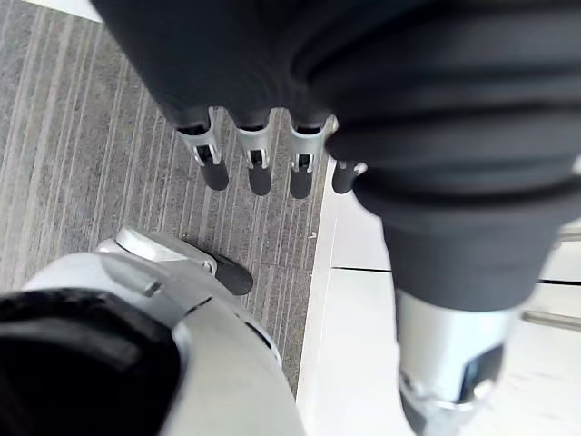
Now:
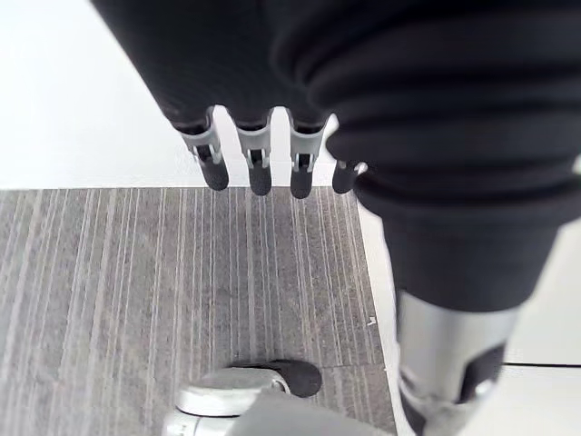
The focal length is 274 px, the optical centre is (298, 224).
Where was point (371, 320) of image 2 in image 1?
[313, 234]
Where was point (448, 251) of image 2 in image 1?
on the gripper
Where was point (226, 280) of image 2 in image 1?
[186, 161]
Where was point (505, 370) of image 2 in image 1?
hidden
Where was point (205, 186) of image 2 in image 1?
hidden
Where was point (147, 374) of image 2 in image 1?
[91, 231]
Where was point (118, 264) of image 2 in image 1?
[66, 110]
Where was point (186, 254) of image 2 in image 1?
[147, 123]
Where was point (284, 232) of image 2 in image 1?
hidden
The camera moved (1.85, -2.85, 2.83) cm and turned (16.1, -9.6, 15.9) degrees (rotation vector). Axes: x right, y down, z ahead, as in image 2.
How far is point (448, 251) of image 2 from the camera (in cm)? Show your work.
Match in image 1: it moves with the camera, so can't triangulate
Depth by eye ≈ 6.9 cm
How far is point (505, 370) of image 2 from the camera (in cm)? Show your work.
Match in image 1: hidden, so can't triangulate
Depth by eye ≈ 27.7 cm
